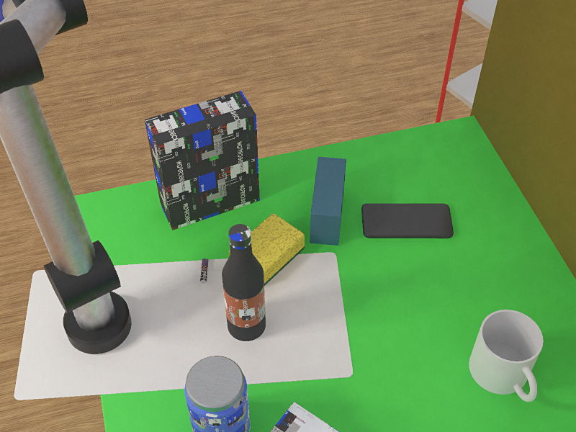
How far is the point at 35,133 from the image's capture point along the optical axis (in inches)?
38.57

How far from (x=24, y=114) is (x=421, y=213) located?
0.706 metres

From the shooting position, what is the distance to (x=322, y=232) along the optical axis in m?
1.333

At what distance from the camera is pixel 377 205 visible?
1402 mm

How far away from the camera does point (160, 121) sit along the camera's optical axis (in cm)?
125.1

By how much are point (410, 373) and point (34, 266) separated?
4.551 ft

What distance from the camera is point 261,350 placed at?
4.022ft

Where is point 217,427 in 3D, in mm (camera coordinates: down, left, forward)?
(277, 92, 1051)

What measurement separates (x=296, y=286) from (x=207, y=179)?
0.229 m

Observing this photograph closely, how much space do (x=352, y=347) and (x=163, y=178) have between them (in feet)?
1.305

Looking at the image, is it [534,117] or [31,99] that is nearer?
[31,99]

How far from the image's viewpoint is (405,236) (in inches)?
53.56

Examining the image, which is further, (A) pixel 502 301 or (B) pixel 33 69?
(A) pixel 502 301

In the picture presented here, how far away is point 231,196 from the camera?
4.521ft

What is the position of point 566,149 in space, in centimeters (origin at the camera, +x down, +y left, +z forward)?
(-10.4, -43.5, 125.5)

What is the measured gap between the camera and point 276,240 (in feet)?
4.306

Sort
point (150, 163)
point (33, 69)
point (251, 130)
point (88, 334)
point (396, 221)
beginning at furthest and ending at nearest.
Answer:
1. point (150, 163)
2. point (396, 221)
3. point (251, 130)
4. point (88, 334)
5. point (33, 69)
